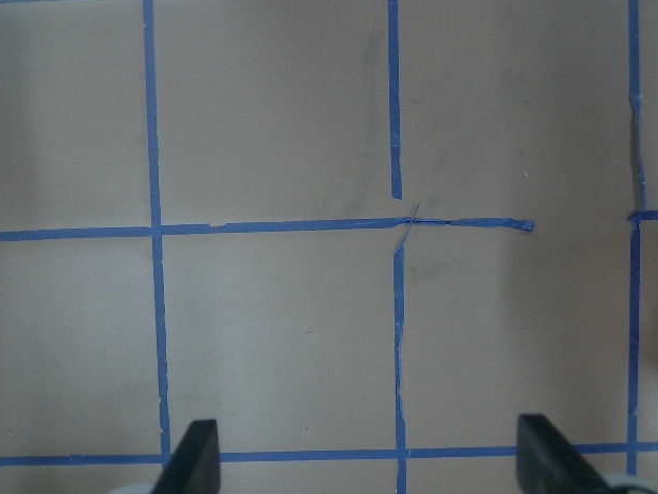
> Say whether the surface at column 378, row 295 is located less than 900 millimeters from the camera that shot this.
yes
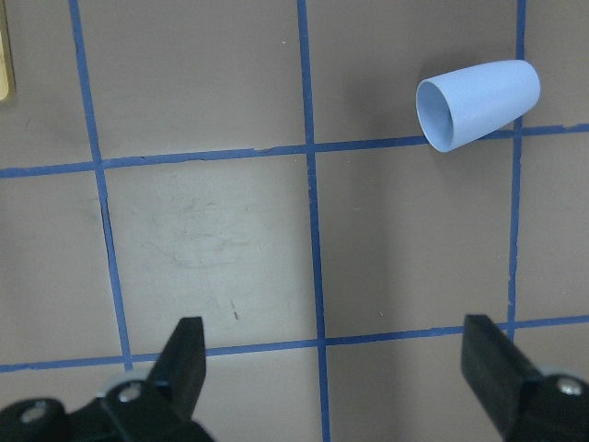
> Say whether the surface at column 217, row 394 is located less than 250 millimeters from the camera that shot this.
no
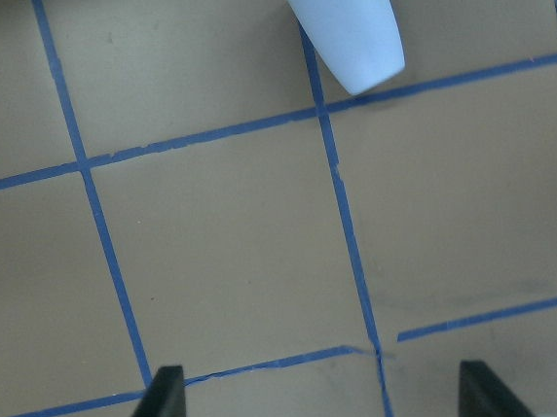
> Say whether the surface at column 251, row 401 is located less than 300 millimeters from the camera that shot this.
no
